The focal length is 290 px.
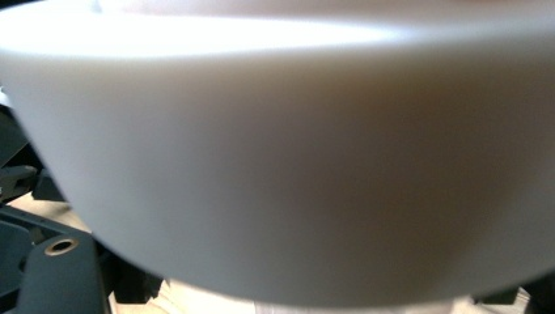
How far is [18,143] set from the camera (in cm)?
15.6

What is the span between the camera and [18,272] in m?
0.13

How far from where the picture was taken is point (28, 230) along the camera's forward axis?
136 millimetres
